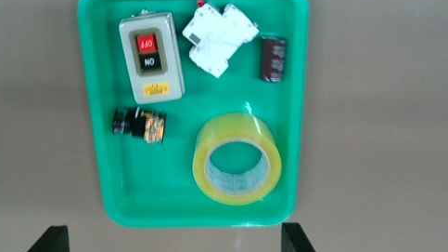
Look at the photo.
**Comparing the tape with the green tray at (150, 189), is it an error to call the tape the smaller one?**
no

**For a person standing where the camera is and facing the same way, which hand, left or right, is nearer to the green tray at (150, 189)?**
left

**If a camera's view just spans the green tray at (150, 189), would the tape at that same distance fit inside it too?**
yes

